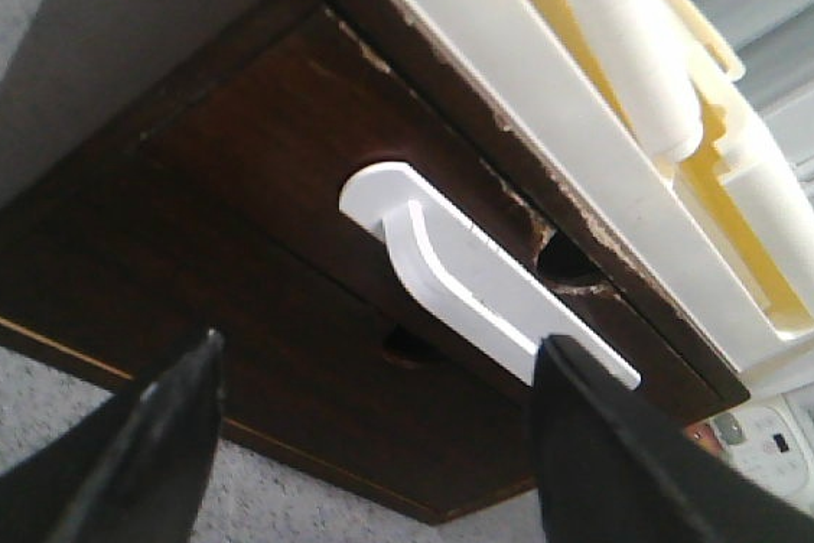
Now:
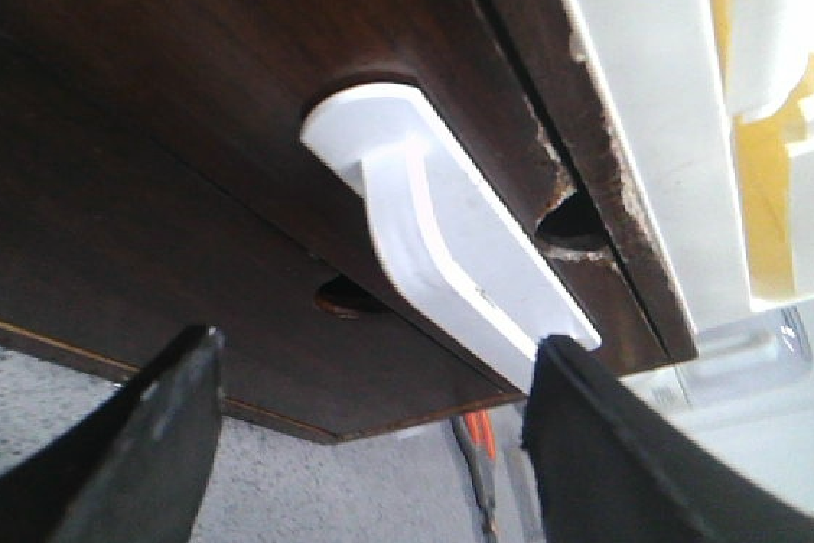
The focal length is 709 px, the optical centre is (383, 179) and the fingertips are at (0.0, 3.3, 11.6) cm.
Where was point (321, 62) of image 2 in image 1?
[342, 155]
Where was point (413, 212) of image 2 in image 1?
[415, 241]
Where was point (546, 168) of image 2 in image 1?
[521, 213]
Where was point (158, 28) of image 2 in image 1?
[242, 148]
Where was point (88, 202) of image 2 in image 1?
[212, 275]
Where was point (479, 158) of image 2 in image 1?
[469, 209]
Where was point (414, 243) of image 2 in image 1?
[419, 262]
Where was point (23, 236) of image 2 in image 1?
[171, 304]
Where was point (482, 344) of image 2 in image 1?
[494, 343]
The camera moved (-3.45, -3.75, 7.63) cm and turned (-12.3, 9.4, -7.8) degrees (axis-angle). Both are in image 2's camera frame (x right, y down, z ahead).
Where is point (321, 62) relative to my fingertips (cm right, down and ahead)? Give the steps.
In image 1: (342, 155)
Lens distortion: small
With the camera's turn undone = (342, 155) rotated by (12.3, -9.4, 7.8) degrees = (234, -17)
Disparity in x = 234 − 321 = -87 px
Pixels from centre = 234 − 383 = -149 px
Depth = (focal length × move right − pixels from centre × move ahead) ÷ disparity = (709 × (-3.45) − (-149) × 7.63) ÷ (-87) = (-2446.05 − (-1136.87)) ÷ (-87) = -1309.18 ÷ (-87) = 15.0 cm
Right of the camera = (x − centre x) × depth ÷ focal length = (321 − 383) × 15.0 ÷ 709 = -1.3 cm
Down from the camera = (y − centre y) × depth ÷ focal length = (62 − 179) × 15.0 ÷ 709 = -2.5 cm
From the fingertips = (right, down, depth) − fingertips = (-1.3, -2.5, 15.0) − (0.0, 3.3, 11.6) = (-1.3, -5.8, 3.4) cm
Between the fingers? no
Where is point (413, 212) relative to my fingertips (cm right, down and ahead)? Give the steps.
In image 1: (415, 241)
Lens distortion: small
With the camera's turn undone = (415, 241) rotated by (12.3, -9.4, 7.8) degrees = (300, 84)
Disparity in y = 84 − 212 = -128 px
Pixels from centre = 84 − 179 = -95 px
Depth = (focal length × move down − pixels from centre × move ahead) ÷ disparity = (709 × (-3.75) − (-95) × 7.63) ÷ (-128) = (-2658.75 − (-724.85)) ÷ (-128) = -1933.9 ÷ (-128) = 15.1 cm
Right of the camera = (x − centre x) × depth ÷ focal length = (413 − 383) × 15.1 ÷ 709 = 0.6 cm
Down from the camera = (y − centre y) × depth ÷ focal length = (212 − 179) × 15.1 ÷ 709 = 0.7 cm
From the fingertips = (right, down, depth) − fingertips = (0.6, 0.7, 15.1) − (0.0, 3.3, 11.6) = (0.6, -2.6, 3.5) cm
Between the fingers? no
